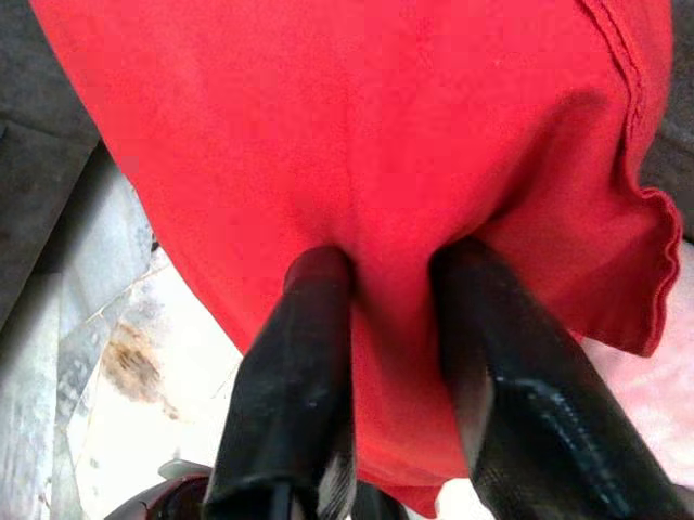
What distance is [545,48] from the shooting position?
0.226ft

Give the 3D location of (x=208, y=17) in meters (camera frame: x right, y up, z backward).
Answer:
(-0.030, 0.050, -0.093)

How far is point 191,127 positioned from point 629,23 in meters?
0.09

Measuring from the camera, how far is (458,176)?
0.236 ft

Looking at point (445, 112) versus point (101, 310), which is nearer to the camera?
point (445, 112)

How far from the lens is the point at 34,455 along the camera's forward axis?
2.988ft

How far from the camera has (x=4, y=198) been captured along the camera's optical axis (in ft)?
2.36

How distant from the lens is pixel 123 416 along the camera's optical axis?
30.82 inches

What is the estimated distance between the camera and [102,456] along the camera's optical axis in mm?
803

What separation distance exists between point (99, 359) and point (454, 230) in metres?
0.91

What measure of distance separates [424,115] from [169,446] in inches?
31.54

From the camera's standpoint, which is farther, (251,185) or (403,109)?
(251,185)

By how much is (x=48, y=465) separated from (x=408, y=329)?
3.593ft

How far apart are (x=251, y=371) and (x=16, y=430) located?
119.1cm

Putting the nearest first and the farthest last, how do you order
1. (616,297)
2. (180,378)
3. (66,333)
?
(616,297) → (180,378) → (66,333)

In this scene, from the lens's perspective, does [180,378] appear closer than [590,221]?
No

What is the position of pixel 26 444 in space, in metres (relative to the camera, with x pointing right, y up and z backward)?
(-0.681, -0.409, -0.927)

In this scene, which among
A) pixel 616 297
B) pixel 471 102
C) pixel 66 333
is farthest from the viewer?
pixel 66 333

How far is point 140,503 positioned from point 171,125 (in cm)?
30.3

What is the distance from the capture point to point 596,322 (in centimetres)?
9.7

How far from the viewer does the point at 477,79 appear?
7.0cm

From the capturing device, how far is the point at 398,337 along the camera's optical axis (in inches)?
3.31

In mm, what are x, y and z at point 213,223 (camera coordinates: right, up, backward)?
(-39, 9, -127)
